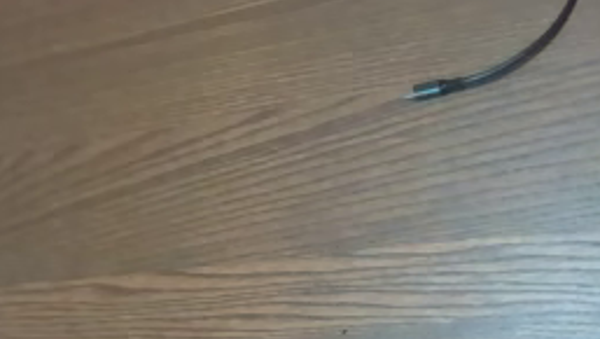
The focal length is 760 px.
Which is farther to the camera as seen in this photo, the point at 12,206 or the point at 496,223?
the point at 12,206

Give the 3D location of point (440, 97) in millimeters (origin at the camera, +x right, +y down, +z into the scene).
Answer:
(103, -52, 550)

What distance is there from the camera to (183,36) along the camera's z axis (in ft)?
2.163

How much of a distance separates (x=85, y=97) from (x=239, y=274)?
23.0 cm

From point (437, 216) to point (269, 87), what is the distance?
0.176 m

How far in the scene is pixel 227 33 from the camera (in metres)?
0.641

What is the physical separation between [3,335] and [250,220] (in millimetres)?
239

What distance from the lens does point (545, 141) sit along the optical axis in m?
0.509

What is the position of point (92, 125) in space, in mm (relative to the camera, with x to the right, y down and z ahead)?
(-178, -37, 668)

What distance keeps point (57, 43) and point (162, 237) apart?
22.9 centimetres

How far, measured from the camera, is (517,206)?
50.4cm

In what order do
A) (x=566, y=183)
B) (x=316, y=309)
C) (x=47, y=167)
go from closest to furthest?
(x=566, y=183) → (x=316, y=309) → (x=47, y=167)

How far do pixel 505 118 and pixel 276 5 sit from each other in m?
0.216

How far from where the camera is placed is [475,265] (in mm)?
503

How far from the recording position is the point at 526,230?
0.496 m

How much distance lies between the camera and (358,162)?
0.559 m

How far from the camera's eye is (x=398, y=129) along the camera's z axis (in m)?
0.554

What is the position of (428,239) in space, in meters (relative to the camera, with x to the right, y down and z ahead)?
(0.090, 0.049, 0.521)

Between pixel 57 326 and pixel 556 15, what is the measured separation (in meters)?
0.454

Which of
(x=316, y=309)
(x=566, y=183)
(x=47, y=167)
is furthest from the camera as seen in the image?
(x=47, y=167)

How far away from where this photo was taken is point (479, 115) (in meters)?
0.534

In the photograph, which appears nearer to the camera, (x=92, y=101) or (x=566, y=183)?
(x=566, y=183)

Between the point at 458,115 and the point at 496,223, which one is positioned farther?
the point at 458,115
